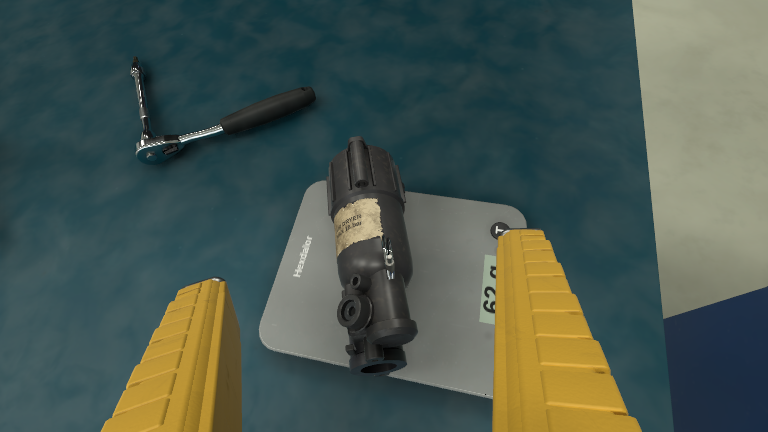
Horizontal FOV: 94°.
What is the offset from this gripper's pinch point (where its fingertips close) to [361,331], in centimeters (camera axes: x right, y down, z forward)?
(-0.6, 4.0, 5.1)

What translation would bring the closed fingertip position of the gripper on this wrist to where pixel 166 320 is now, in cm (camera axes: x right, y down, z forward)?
(-6.7, 0.6, -4.3)

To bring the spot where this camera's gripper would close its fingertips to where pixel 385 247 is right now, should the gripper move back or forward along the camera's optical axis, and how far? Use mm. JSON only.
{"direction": "forward", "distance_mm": 64}

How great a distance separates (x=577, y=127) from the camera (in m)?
0.398

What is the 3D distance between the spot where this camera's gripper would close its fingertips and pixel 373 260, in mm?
65

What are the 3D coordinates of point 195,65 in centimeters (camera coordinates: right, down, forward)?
(-26.1, -20.9, 49.4)

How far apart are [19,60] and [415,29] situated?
586mm

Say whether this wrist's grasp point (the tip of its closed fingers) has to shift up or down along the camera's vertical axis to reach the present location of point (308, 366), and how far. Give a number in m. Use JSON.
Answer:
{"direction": "down", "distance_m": 0.100}

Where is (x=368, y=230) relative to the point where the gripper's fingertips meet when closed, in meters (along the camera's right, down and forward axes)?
(-0.002, -0.020, 0.077)

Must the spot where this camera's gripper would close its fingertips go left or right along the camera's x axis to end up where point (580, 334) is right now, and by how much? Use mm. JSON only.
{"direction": "right", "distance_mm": 53}

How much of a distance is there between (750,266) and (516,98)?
3.969ft

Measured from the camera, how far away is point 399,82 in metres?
0.450

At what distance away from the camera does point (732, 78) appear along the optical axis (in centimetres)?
142.6

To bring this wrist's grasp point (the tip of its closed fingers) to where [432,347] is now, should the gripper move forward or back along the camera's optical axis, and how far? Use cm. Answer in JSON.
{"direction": "forward", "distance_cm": 12.3}

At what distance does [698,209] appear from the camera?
1.188 meters

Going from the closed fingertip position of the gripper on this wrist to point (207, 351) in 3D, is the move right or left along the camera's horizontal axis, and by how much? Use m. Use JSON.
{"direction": "left", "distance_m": 0.043}

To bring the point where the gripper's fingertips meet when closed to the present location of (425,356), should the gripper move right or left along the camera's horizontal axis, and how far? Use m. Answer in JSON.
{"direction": "right", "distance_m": 0.041}

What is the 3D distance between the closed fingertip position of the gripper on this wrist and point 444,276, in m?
0.163

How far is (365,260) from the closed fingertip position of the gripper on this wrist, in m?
0.066

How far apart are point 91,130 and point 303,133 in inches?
10.93
